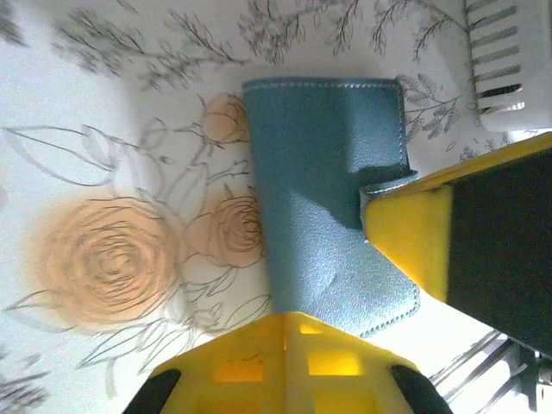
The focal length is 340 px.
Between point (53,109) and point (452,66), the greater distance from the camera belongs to point (452,66).
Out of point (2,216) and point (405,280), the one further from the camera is point (405,280).
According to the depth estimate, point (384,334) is 17 cm from the camera.
